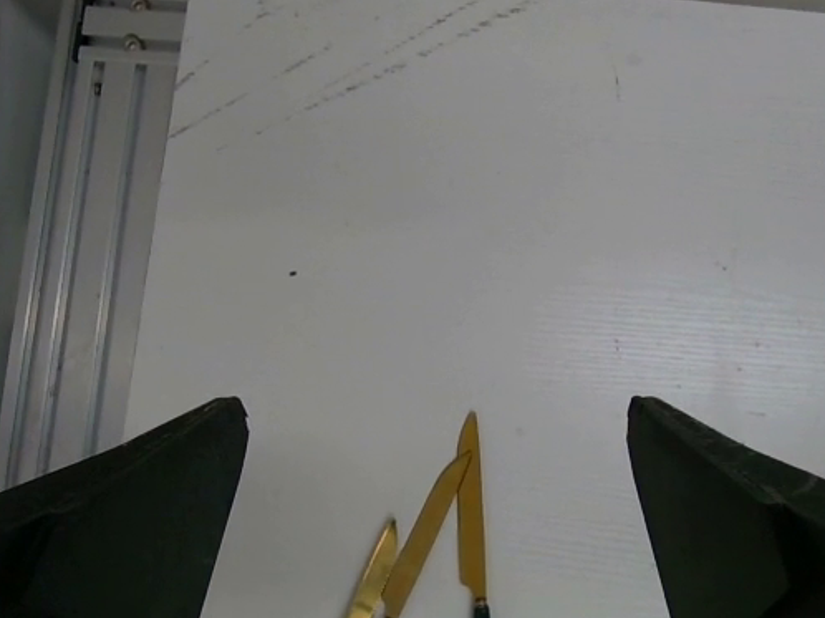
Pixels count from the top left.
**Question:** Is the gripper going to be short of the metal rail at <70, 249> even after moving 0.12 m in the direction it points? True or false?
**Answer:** true

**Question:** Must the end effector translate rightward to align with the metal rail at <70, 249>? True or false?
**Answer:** false

